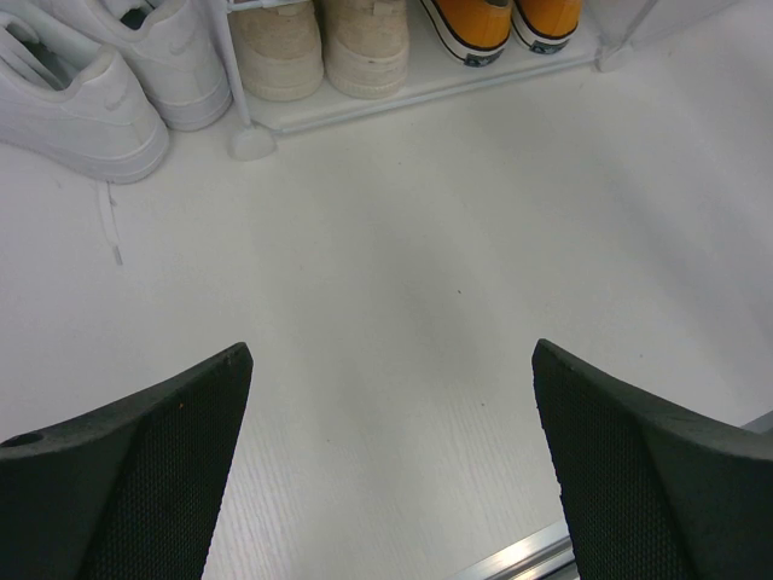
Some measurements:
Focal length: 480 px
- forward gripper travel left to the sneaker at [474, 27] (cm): 39.6
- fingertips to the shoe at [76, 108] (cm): 32.5
